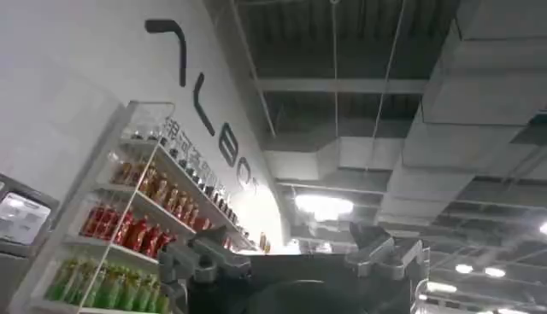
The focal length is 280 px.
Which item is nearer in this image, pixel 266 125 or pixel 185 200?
pixel 185 200

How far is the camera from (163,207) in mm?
2123

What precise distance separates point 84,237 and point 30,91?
815 millimetres

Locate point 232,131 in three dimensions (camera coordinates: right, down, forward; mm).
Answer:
(-638, -439, 4041)

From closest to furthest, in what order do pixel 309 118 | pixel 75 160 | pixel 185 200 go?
pixel 75 160 → pixel 185 200 → pixel 309 118

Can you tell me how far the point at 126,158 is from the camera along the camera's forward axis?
190.9 centimetres

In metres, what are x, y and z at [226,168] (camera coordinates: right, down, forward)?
(-0.696, 0.082, 3.956)

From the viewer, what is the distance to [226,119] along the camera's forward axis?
12.494ft

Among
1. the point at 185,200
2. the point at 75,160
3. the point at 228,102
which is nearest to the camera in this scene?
the point at 75,160

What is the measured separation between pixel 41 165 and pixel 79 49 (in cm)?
70.5

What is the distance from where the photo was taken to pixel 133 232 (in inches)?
72.62

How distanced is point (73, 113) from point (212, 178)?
1.96m

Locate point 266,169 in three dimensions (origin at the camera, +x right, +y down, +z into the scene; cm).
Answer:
(-22.3, 14.1, 595.7)

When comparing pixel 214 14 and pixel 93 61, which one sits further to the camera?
pixel 214 14

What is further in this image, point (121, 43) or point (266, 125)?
point (266, 125)

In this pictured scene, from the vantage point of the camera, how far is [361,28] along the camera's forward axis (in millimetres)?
3514

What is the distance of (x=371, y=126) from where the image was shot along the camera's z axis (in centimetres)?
457.6

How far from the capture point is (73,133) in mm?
1652

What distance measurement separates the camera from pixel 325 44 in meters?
3.91

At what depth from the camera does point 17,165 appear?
1384mm

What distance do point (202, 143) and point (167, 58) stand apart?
1024mm

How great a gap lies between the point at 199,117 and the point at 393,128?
2962 mm

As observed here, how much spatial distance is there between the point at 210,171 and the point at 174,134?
0.88m
